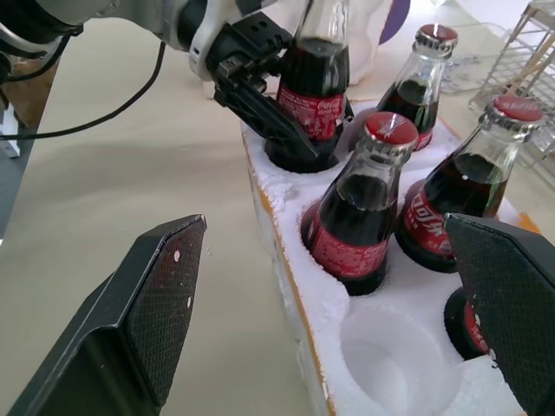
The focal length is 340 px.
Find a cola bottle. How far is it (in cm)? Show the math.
Position in the image: (315, 64)
Endpoints: (280, 79), (345, 90)
Apparent span = sqrt((345 - 280)^2 + (90 - 79)^2) = 66 px
Real span ≈ 4.7 cm
Distance = focal length * real span / apparent span = 340 * 4.7 / 66 = 24.2 cm
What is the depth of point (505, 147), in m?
0.187
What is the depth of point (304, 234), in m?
0.237
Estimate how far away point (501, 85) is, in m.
0.467
